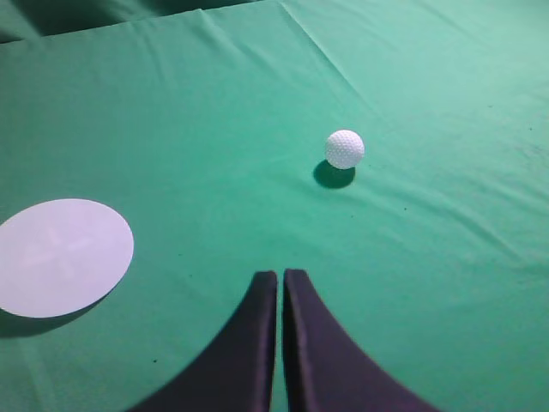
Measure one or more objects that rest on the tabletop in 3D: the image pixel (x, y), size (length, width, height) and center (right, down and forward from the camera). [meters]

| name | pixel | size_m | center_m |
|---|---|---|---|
| white golf ball | [344, 148] | [0.036, 0.023, 0.041] | [0.070, -0.051, 0.424] |

